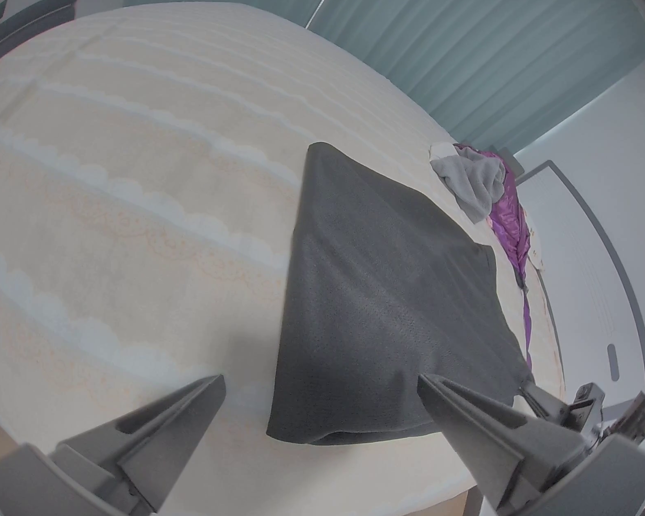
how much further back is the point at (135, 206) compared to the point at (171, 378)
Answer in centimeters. 2.4 centimeters behind.
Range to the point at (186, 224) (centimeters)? The depth is 10.6 centimeters.
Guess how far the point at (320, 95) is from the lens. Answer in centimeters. The point at (320, 95) sits about 28.2 centimeters away.
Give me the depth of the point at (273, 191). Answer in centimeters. I'd say 14.8 centimeters.
